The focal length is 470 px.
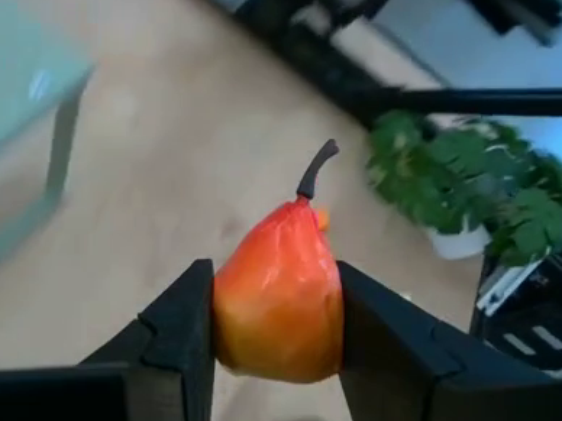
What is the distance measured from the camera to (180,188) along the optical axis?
0.404m

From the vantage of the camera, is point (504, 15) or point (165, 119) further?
point (504, 15)

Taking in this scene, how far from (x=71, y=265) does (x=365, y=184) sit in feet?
1.032

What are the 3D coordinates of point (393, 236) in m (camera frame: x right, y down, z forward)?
(0.115, 0.027, 0.504)

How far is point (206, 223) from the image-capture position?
402 mm

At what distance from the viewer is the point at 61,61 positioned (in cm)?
22.3

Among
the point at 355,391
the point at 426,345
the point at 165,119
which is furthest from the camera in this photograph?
the point at 165,119

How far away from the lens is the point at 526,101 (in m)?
0.475

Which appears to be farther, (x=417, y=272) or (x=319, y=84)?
(x=319, y=84)

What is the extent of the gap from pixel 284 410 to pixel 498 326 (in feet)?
1.418

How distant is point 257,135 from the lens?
1.558 feet

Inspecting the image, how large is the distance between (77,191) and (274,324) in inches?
12.33

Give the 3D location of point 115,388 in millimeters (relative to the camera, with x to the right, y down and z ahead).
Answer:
(-13, 14, 36)

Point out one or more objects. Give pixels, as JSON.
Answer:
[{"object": "dark curved stem", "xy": [309, 178]}]

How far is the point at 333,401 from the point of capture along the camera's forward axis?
1.283 ft

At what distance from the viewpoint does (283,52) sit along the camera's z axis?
1.769ft

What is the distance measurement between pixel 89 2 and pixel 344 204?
1.078 ft

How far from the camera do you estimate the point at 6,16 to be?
0.718 ft
